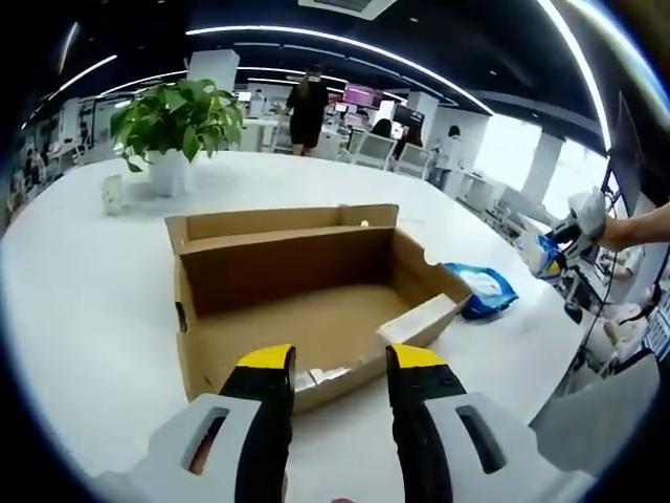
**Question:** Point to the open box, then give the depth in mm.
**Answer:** (304, 304), 275 mm

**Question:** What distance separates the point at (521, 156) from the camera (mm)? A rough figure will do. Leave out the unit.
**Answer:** 3447

